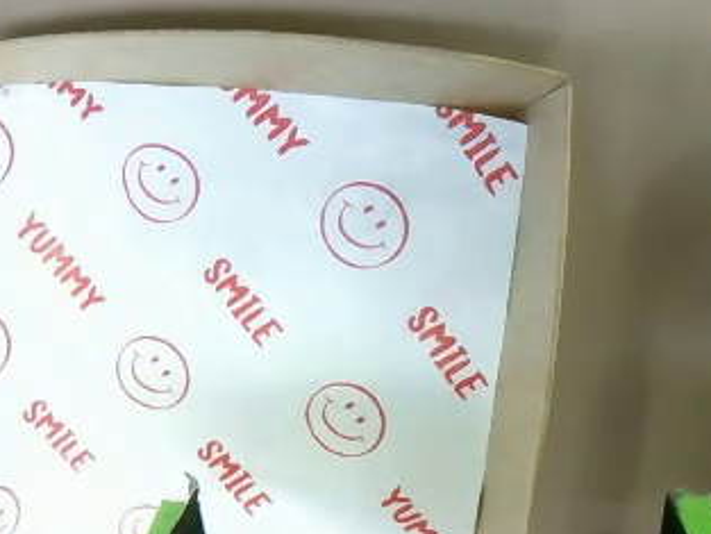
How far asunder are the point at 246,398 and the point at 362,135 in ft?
0.209

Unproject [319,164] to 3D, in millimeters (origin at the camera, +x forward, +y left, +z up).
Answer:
(161, 7, 20)

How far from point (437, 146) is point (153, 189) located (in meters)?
0.060

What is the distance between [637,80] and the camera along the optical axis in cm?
14.7

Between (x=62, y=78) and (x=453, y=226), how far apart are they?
86 mm

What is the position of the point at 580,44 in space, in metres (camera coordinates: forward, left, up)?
(0.147, -0.042, 0.042)

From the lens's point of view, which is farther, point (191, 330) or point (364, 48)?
point (191, 330)

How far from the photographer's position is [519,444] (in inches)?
6.32

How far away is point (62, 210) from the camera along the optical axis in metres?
0.174

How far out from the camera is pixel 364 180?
16.0 cm

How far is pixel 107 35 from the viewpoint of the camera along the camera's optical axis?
0.147m

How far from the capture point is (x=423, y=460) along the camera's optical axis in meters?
0.174

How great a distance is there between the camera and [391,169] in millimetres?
159

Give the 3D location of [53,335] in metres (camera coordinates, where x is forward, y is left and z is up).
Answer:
(0.184, 0.071, -0.015)

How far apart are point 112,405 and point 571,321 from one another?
106mm

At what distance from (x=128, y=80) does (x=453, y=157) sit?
0.220ft

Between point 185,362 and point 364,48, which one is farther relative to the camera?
point 185,362

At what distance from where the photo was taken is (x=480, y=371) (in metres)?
0.166

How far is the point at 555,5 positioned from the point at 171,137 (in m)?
0.080

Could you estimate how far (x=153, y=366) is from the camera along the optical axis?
18.3 centimetres
